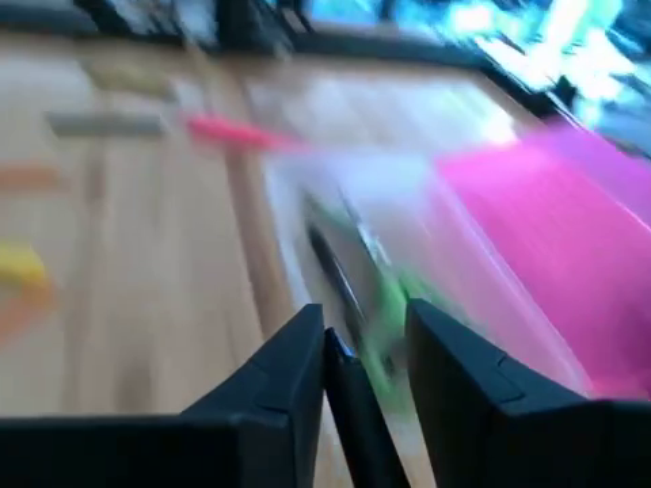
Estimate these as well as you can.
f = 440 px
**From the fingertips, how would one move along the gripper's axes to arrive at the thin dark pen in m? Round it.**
left 0.00; down 0.00; back 0.03

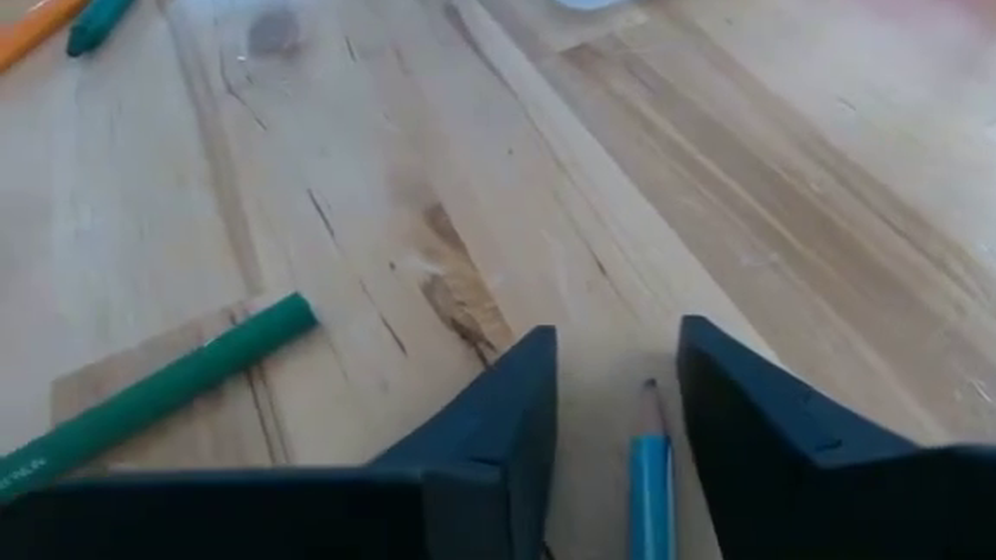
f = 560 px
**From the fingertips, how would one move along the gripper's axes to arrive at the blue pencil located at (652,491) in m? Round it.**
right 0.00; down 0.01; back 0.02

